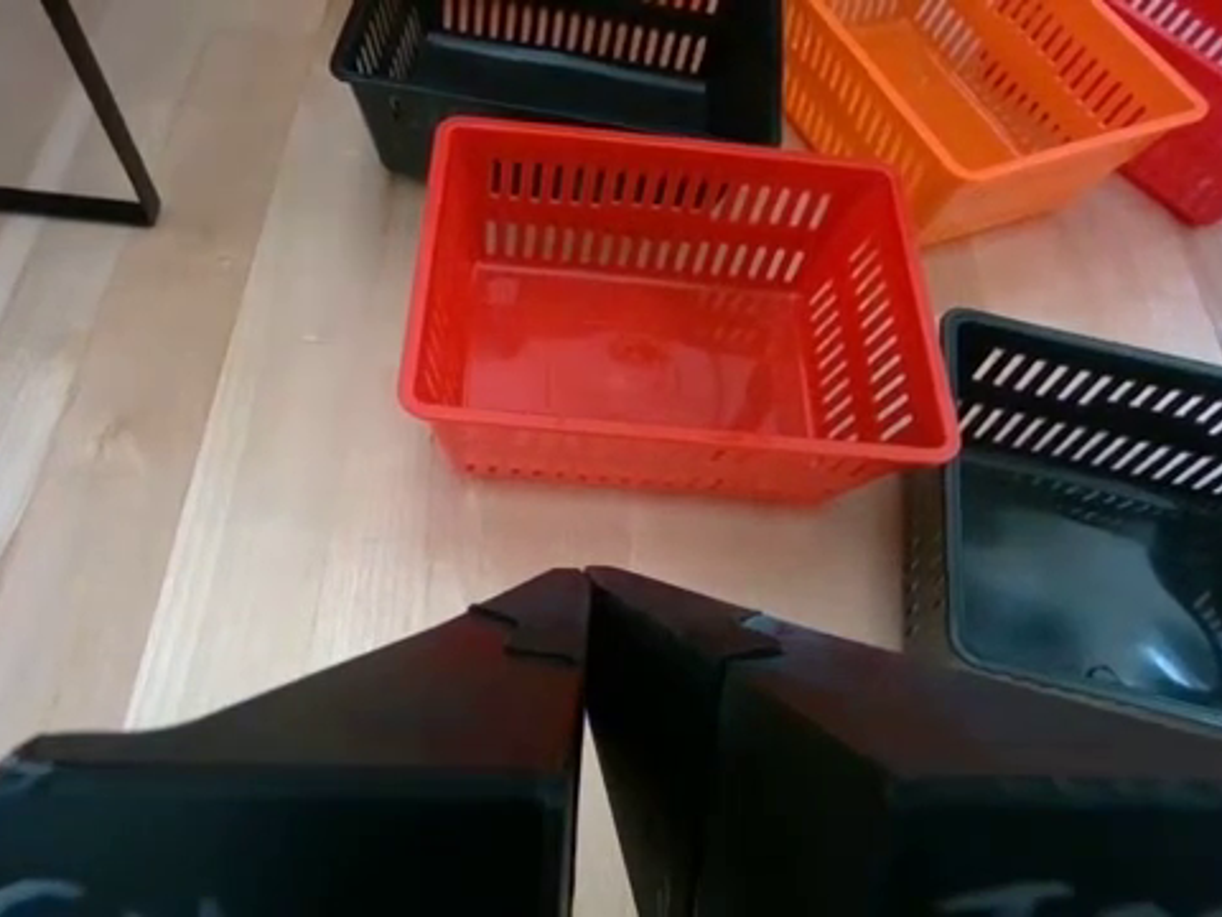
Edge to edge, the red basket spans 0.153 m.
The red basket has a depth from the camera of 0.311 m.
